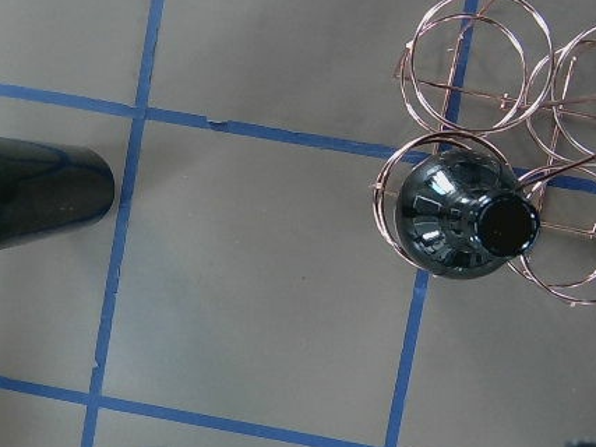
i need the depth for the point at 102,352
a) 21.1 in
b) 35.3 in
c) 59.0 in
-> a) 21.1 in
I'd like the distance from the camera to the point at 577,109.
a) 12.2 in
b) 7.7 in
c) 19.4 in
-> c) 19.4 in
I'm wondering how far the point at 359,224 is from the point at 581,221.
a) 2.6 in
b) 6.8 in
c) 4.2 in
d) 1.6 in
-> b) 6.8 in
